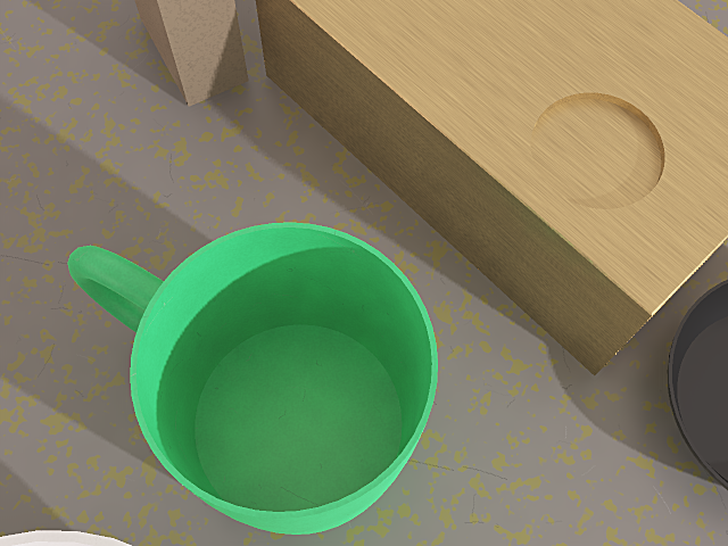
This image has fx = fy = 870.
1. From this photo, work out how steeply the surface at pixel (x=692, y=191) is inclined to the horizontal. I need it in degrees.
0
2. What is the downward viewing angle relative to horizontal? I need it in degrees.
67
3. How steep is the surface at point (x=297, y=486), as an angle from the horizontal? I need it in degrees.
0
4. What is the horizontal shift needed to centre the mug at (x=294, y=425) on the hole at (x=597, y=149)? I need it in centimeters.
12.1
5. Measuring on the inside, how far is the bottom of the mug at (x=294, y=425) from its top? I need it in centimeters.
7.2
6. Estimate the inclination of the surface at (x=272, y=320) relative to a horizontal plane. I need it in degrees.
85
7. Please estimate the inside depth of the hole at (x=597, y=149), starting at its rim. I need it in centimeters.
0.4
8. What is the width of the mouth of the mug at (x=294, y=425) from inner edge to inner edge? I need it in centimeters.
7.8
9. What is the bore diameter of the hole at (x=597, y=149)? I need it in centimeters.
4.2
